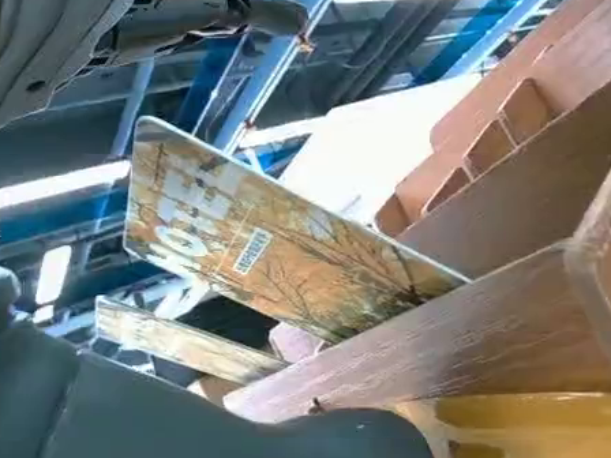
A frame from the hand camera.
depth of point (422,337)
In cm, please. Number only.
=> 8.4
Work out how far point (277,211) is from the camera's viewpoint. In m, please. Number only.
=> 0.082
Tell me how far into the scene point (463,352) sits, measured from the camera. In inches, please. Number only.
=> 3.0
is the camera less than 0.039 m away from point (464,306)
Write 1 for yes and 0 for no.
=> 0
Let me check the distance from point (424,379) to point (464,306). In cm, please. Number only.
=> 1.9
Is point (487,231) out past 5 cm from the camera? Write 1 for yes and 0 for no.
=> 1
